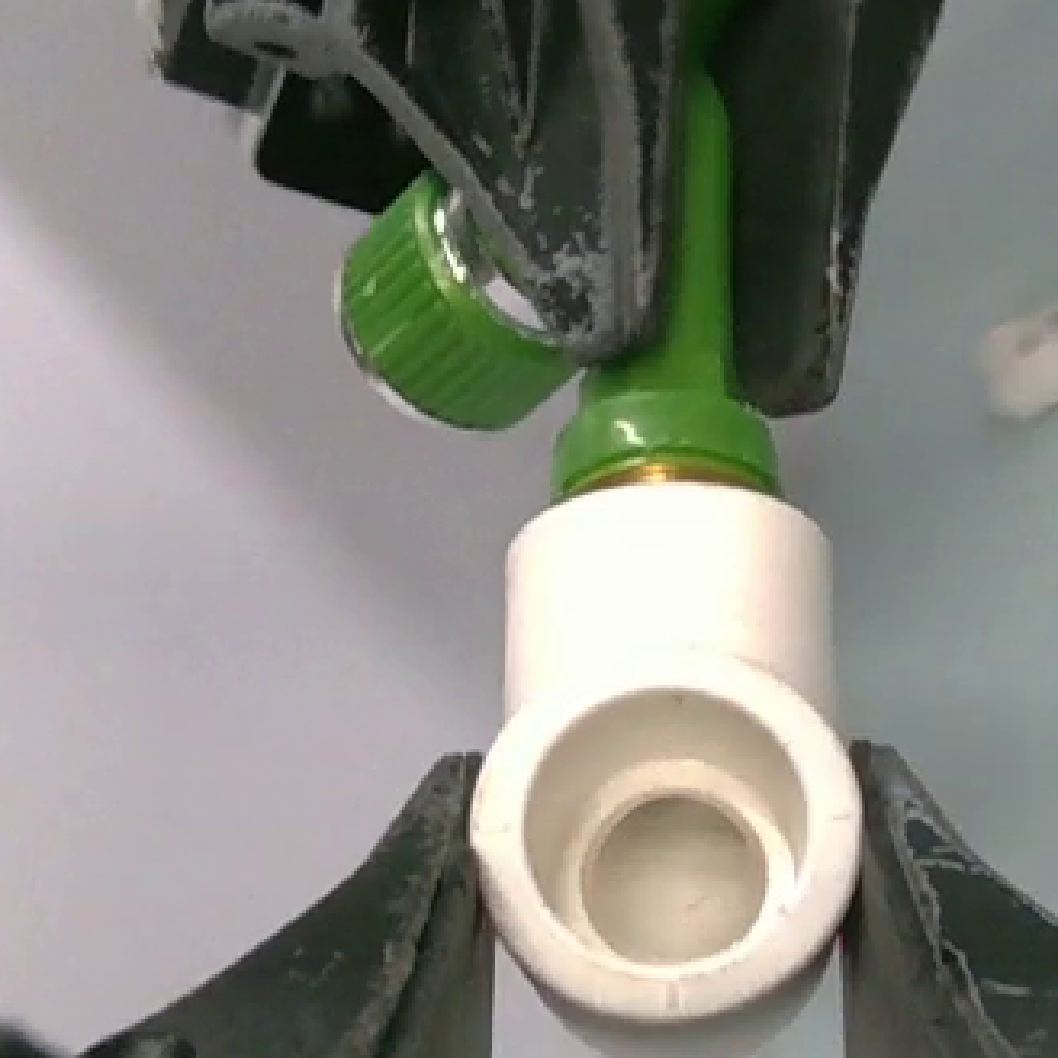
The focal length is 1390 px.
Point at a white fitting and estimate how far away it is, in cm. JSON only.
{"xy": [660, 818], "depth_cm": 13.7}
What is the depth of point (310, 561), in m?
0.721
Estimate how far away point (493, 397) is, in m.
0.216
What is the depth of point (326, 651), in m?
0.721
